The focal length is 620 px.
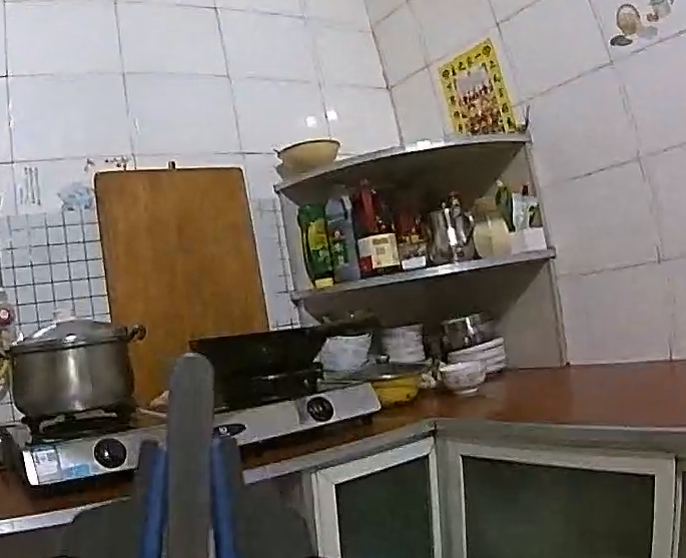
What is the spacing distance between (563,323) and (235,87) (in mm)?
1169

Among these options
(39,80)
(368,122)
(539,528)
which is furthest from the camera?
(368,122)

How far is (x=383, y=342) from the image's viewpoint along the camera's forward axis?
1.80 m

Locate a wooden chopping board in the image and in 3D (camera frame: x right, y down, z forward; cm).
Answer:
(182,266), at (-41.7, -3.2, 157.4)

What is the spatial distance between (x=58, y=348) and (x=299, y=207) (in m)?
0.94

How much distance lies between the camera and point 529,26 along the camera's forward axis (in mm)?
1610

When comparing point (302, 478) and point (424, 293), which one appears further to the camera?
point (424, 293)

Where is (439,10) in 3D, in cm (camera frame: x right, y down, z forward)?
(35.2, -86.2, 187.6)

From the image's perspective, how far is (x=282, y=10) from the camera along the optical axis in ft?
6.36

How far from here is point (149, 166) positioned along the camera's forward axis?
1585 millimetres

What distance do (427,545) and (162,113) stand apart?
1303 millimetres

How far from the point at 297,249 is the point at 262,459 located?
2.815 ft

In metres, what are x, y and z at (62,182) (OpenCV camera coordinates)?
(-0.703, -0.252, 1.439)

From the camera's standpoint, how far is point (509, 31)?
5.476 ft

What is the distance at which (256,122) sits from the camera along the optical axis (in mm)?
1805

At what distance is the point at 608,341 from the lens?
1.53 m

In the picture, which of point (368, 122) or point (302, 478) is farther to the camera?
point (368, 122)

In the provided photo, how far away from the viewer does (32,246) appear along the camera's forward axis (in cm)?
137.0
